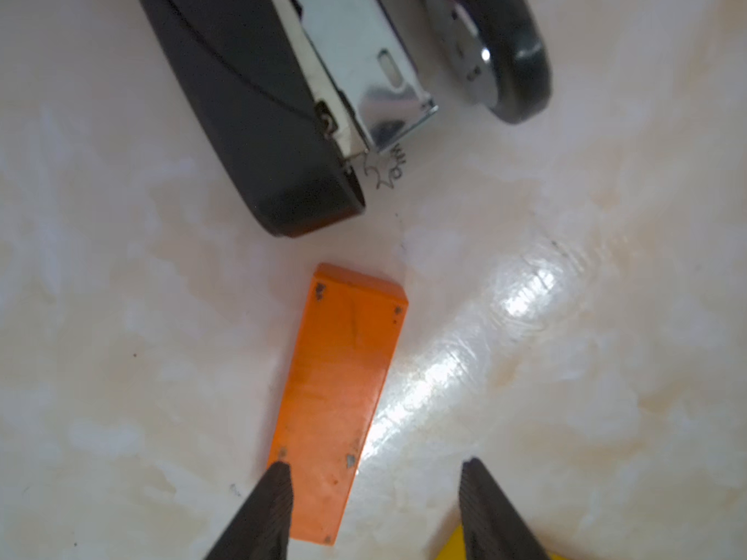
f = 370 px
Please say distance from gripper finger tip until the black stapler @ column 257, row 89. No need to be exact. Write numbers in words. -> Nine centimetres
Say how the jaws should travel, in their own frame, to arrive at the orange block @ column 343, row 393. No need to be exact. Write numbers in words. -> Left one centimetre / up one centimetre / forward two centimetres
